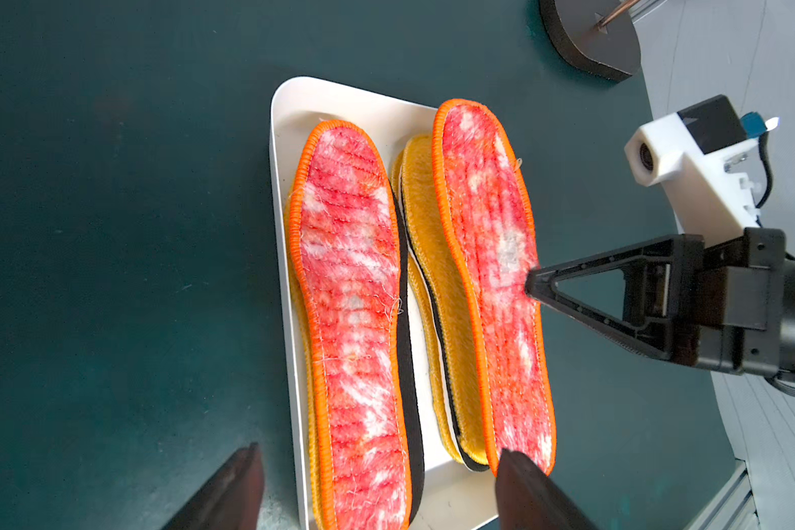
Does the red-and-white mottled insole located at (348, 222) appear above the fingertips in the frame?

yes

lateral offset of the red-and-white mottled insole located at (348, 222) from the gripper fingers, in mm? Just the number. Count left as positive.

+21

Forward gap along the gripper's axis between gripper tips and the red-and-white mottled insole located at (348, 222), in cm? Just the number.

13

